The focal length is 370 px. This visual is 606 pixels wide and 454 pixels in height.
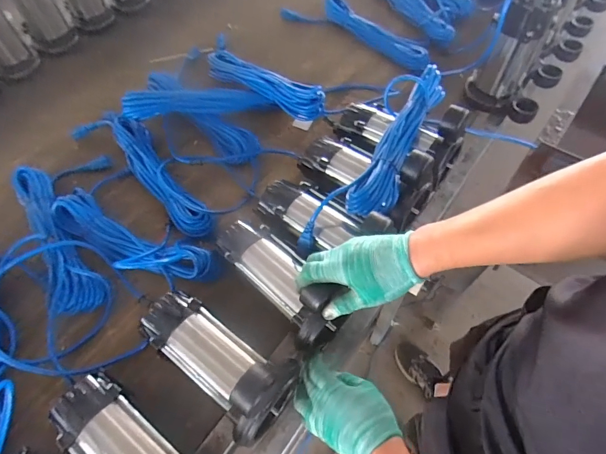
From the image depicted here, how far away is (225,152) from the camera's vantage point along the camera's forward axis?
77.7 centimetres

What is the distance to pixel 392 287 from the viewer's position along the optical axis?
0.423 meters

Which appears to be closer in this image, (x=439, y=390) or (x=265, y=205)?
(x=265, y=205)

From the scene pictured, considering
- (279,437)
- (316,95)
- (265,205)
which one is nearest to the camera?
(279,437)

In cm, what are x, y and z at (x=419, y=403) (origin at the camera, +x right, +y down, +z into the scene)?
(39.5, 59.5, 124.7)

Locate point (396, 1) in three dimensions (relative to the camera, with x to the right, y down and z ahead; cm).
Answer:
(26.3, -63.8, 104.2)

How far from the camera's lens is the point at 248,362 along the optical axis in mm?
512

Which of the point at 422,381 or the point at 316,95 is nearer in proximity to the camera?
the point at 316,95

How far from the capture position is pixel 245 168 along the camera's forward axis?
76.7 cm

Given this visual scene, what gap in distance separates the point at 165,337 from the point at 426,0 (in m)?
1.053

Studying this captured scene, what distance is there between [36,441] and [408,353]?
43.81 inches

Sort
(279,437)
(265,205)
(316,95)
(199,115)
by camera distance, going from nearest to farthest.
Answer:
(279,437) → (265,205) → (316,95) → (199,115)

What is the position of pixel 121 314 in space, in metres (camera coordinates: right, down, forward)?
(-0.306, 0.147, 0.623)

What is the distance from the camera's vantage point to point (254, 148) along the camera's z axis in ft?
2.491

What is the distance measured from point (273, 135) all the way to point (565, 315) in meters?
0.652

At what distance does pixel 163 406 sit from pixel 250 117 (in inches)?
23.60

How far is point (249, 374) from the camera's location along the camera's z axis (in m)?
0.428

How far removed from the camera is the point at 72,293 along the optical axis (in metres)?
0.605

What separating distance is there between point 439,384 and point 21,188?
1.206 m

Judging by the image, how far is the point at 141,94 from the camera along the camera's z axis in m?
0.766

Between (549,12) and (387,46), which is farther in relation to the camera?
(387,46)

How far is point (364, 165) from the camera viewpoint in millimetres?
678

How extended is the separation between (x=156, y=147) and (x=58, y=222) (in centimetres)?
26.5
